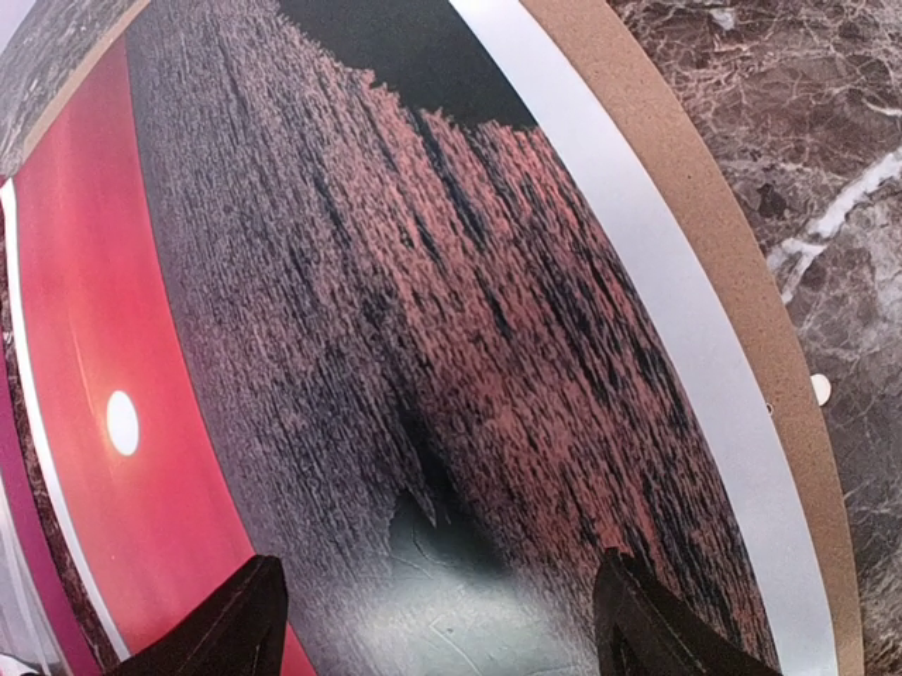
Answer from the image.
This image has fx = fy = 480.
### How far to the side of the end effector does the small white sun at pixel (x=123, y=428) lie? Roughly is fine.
13 centimeters to the left

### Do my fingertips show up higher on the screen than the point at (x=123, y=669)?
yep

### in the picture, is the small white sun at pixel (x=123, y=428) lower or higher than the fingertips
higher

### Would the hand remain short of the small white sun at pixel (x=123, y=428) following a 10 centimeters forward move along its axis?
nope

